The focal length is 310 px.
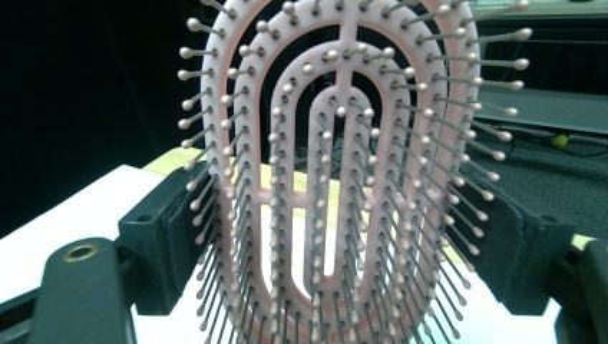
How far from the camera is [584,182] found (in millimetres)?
1408

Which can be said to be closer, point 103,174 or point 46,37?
point 46,37

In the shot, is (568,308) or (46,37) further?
(46,37)

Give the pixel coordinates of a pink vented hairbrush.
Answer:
(337, 172)

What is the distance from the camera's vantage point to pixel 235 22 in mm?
80

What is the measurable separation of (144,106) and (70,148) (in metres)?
0.31

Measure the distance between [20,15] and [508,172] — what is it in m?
1.94

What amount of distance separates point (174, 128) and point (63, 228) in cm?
111.3

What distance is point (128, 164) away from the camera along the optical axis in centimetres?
122.0

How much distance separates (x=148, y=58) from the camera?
120.9 cm

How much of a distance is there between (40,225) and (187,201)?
39.0 centimetres

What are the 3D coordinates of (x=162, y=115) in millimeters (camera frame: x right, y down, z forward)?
(-596, -239, 1317)

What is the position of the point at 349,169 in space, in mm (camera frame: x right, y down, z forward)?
(13, -1, 92)

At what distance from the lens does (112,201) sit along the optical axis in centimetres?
37.9

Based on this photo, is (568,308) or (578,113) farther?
(578,113)

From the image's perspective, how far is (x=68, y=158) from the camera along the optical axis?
1.01 metres

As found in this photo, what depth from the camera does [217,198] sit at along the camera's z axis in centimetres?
9.0

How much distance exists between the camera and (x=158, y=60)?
1.24m
